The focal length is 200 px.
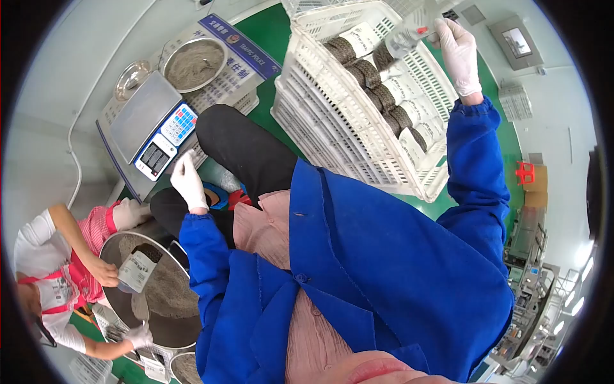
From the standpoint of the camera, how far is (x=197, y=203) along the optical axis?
0.399 m

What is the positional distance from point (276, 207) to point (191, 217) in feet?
0.645

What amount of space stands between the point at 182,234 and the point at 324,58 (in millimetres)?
525

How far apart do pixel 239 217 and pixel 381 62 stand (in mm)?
513

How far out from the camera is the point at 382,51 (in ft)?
0.989

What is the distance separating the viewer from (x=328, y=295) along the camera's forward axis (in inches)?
7.89

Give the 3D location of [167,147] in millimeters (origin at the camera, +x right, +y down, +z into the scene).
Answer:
(-464, -166, 544)

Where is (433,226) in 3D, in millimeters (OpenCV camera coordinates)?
(191, 46, 238)

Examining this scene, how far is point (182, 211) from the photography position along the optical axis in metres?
0.489

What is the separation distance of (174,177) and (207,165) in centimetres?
62.8

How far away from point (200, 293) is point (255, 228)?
21.7 centimetres

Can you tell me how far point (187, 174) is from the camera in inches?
15.39

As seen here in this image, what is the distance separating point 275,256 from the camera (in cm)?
38.0

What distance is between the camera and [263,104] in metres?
1.003

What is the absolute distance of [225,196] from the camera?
0.973 meters

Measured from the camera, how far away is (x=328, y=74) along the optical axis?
1.377ft

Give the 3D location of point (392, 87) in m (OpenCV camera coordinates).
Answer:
(0.333, -0.403, 0.595)

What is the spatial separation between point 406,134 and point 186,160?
0.685 meters
